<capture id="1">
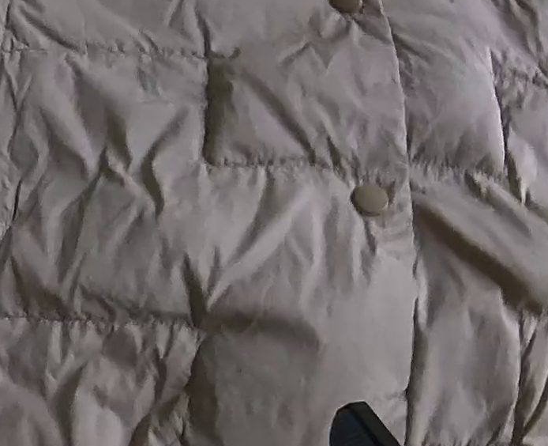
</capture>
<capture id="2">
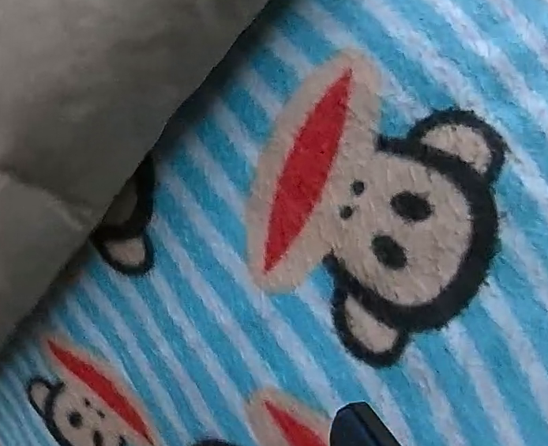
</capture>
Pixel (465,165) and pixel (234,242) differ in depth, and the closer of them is pixel (465,165).
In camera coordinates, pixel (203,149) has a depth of 16.4 centimetres.
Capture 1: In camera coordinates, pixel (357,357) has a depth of 17.8 centimetres.
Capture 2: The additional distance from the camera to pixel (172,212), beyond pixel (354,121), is 2.8 centimetres.
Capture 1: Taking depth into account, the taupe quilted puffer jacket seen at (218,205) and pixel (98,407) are 9.2 centimetres apart.
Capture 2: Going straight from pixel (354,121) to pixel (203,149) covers 5.3 centimetres.
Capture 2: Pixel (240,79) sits 15.6 centimetres from the camera.
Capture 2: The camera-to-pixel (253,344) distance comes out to 16.2 centimetres.
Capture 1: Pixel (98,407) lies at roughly 17.2 centimetres from the camera.
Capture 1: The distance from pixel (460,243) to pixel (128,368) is 14.7 centimetres.
